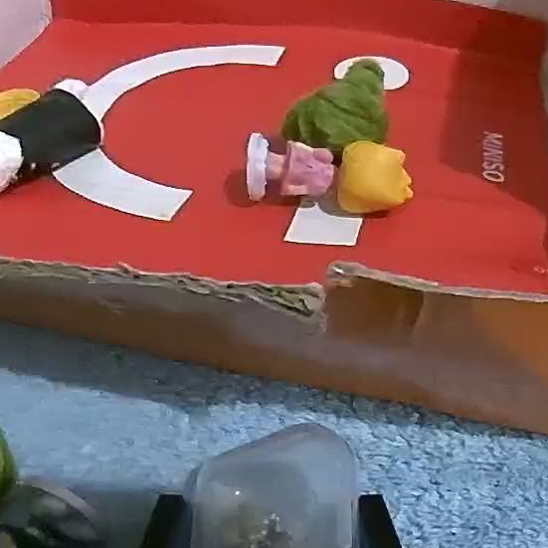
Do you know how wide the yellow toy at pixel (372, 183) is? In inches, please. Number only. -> 0.8
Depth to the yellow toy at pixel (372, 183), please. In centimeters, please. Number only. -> 16.8
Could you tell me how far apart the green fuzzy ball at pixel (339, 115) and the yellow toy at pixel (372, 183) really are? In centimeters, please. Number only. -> 2.6
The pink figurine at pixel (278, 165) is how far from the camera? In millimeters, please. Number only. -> 175
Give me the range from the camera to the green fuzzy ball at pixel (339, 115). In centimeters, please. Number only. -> 17.4
